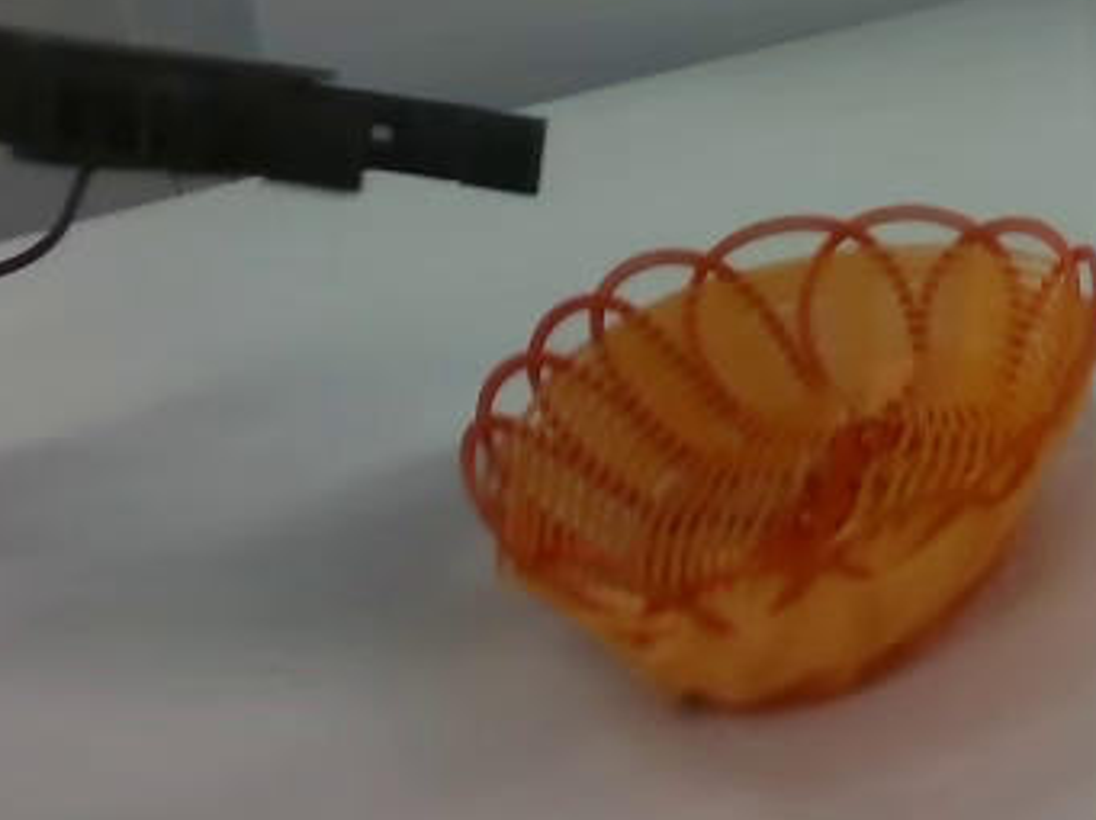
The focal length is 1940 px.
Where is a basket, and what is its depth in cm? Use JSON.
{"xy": [801, 451], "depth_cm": 46.5}
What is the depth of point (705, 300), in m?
0.492
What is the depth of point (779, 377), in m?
0.492
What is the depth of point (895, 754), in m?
0.367
